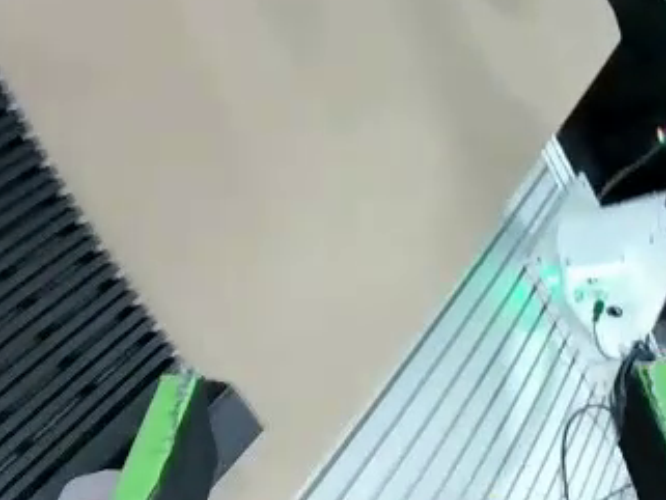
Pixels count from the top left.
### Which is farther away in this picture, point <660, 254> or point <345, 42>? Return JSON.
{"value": "point <660, 254>"}

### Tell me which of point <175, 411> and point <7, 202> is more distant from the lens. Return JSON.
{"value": "point <7, 202>"}

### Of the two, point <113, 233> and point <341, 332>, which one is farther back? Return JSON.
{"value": "point <341, 332>"}

